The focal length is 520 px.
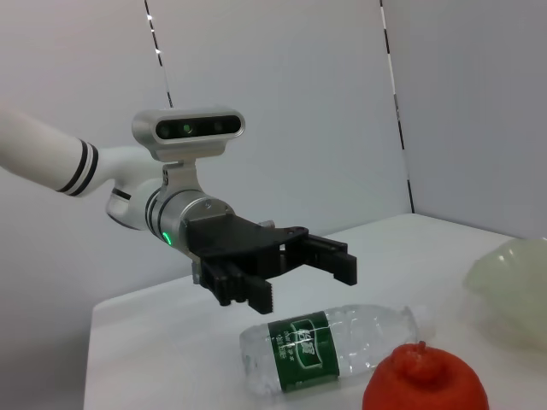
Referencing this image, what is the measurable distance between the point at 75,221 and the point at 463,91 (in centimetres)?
63.3

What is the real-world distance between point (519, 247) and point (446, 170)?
0.321 meters

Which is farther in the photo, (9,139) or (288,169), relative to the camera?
(288,169)

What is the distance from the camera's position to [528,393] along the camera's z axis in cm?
40.6

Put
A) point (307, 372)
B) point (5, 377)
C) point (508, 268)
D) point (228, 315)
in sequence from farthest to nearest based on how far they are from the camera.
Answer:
point (5, 377) > point (228, 315) > point (508, 268) > point (307, 372)

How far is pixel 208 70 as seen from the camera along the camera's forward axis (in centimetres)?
85.1

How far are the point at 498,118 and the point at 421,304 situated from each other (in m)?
0.295

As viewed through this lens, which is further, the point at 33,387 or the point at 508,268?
the point at 33,387

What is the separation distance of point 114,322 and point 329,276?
1.041ft

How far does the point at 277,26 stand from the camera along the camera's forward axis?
0.871 metres

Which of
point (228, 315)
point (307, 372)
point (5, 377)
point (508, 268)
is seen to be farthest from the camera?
point (5, 377)

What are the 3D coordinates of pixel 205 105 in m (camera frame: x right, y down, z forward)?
(-0.123, -0.168, 0.861)

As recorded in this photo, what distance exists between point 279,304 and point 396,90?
0.482 meters

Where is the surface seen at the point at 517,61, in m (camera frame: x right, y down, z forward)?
(0.299, -0.182, 0.657)

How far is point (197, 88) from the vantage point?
2.793ft

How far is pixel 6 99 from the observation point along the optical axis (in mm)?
772

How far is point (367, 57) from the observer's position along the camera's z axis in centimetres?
93.0

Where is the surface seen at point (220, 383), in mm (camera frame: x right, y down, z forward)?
(-59, 176, 518)

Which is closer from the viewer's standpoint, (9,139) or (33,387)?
(9,139)

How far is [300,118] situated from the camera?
0.913 meters

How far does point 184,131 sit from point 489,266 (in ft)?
1.143

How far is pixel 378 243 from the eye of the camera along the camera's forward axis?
2.845 ft

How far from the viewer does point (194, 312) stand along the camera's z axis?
0.726m
